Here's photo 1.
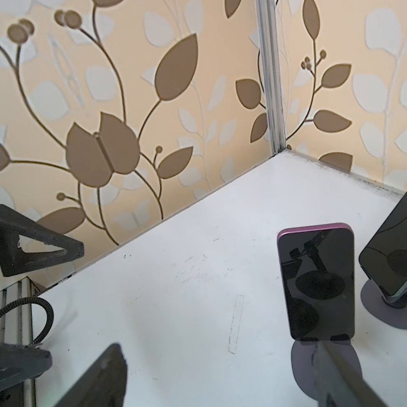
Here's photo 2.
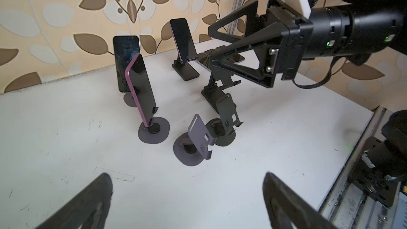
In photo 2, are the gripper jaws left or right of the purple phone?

right

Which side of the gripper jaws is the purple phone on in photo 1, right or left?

right

